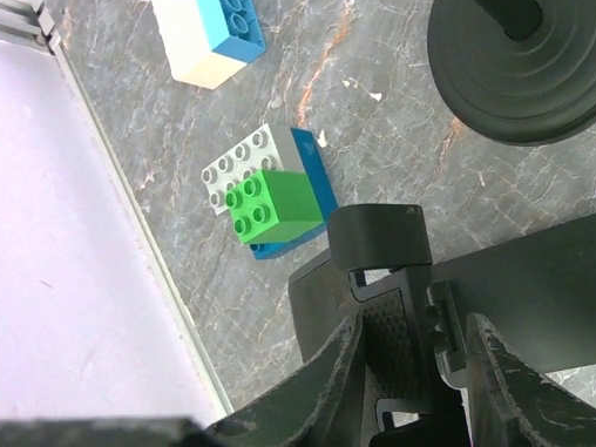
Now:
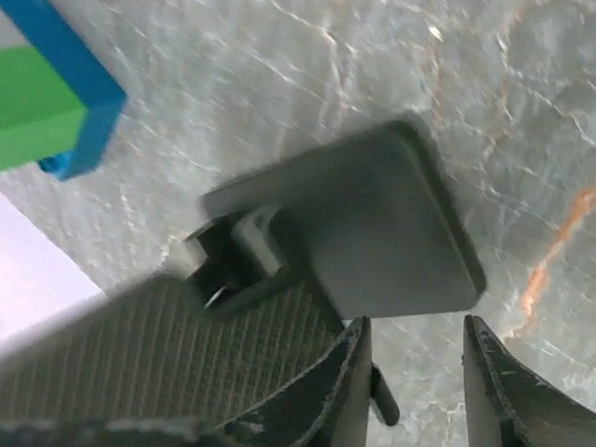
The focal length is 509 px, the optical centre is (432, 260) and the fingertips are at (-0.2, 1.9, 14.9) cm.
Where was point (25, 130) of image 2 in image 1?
[293, 224]
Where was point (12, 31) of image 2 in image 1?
[300, 163]
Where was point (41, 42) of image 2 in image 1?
[311, 175]
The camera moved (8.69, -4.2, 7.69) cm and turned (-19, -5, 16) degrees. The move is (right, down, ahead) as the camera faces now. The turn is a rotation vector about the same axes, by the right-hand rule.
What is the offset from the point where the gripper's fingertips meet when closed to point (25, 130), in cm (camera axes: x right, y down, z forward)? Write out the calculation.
Same point in image 1: (293, 224)
Lens distortion: small
Without the rotation = (293, 224) rotated by (19, 5, -16) degrees = (303, 86)
Shift in x = 303 - 25 = 278 px
Pixels from centre = 303 - 432 = -129 px
Depth = (focal length * move right - pixels from centre * move ahead) / shift = (509 * 8.69 - (-129) * 7.69) / 278 = (4423.21 - (-992.01)) / 278 = 5415.22 / 278 = 19.5 cm
Right of the camera: about -15.8 cm
Down from the camera: about -5.1 cm
Offset = (right, down, depth) - fingertips = (-15.8, -5.1, 19.5) - (-0.2, 1.9, 14.9) = (-15.6, -7.0, 4.6) cm
Would closing now pinch that exact spot? no
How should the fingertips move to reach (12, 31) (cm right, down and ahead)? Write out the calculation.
Same point in image 1: (300, 163)
Lens distortion: small
Without the rotation = (300, 163) rotated by (19, 5, -16) degrees = (286, 16)
Shift in x = 286 - 12 = 274 px
Pixels from centre = 286 - 432 = -146 px
Depth = (focal length * move right - pixels from centre * move ahead) / shift = (509 * 8.69 - (-146) * 7.69) / 274 = (4423.21 - (-1122.74)) / 274 = 5545.95 / 274 = 20.2 cm
Right of the camera: about -16.9 cm
Down from the camera: about -9.2 cm
Offset = (right, down, depth) - fingertips = (-16.9, -9.2, 20.2) - (-0.2, 1.9, 14.9) = (-16.7, -11.1, 5.3) cm
Would closing now pinch that exact spot? no
